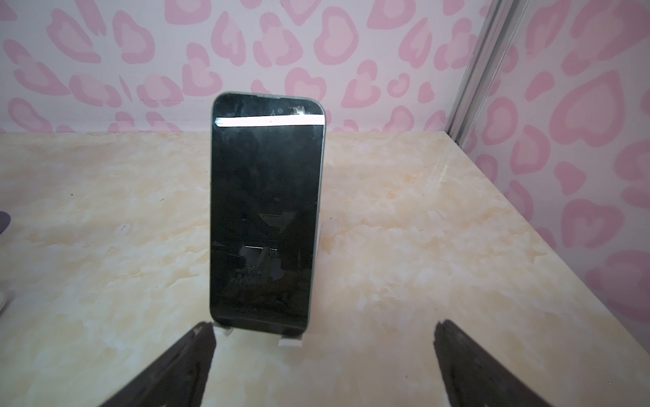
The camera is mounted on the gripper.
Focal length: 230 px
Question: The grey-edged phone at x=267, y=218 is how far from the camera?
Answer: 14.8cm.

Question: The white stand at x=290, y=341 is how far from the camera?
Answer: 15.6cm.

Question: Is the white stand at x=290, y=341 right of the gripper or left of it?
Answer: Left.

Question: Is the gripper's aim off the grey-edged phone at x=267, y=218 by no more than 5cm?
Answer: Yes.

Question: Operator here: in the gripper camera, should I jog up or down to aim at the white stand at x=290, y=341?
Answer: Down.

